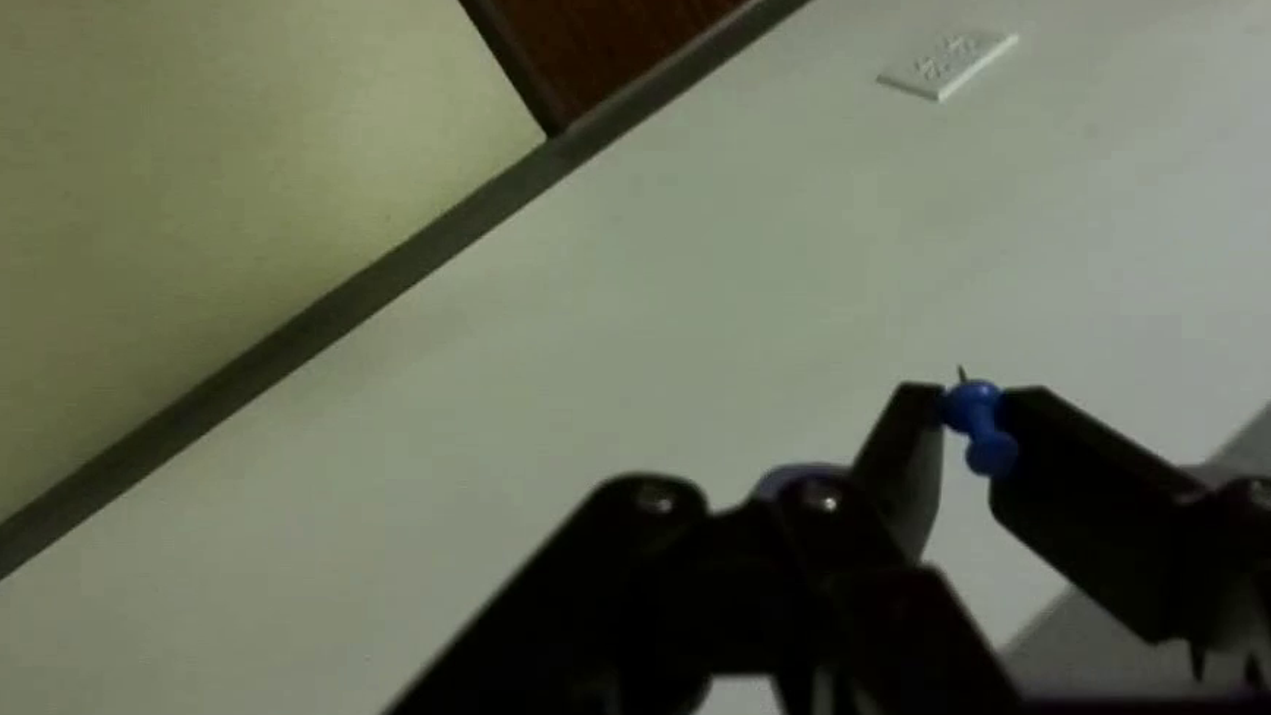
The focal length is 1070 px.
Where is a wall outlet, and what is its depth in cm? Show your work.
Position in the image: (965, 50)
Opposite edges: (902, 90), (1003, 34)
Apparent size = √((1003 - 902)² + (90 - 34)²) = 115 px
Real size ≈ 12.8 cm
Depth = focal length · real size / apparent size = 1070 · 12.8 / 115 = 119.1 cm
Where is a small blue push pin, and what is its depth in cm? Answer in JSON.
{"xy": [984, 438], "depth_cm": 15.9}
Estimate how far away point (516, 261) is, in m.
1.249
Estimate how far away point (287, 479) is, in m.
1.097
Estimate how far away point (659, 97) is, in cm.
143.4
